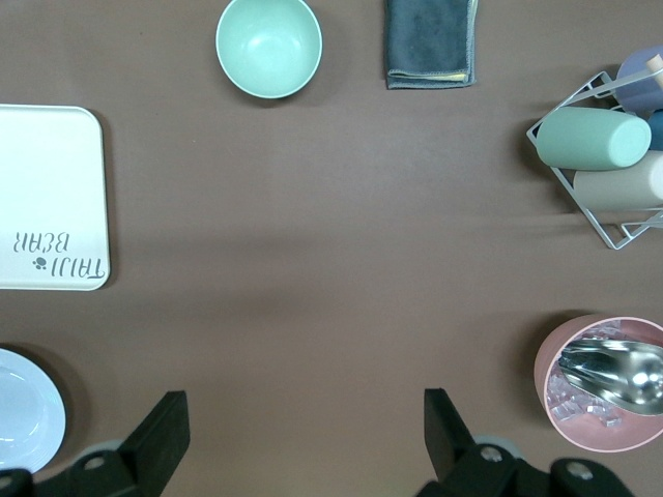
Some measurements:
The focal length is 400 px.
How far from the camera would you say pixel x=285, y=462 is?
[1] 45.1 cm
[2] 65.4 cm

2

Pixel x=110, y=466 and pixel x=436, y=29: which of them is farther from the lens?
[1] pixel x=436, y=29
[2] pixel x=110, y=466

1

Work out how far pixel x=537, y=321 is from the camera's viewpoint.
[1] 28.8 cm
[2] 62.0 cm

2

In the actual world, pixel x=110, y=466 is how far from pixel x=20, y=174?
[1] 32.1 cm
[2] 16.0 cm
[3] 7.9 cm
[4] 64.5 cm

4

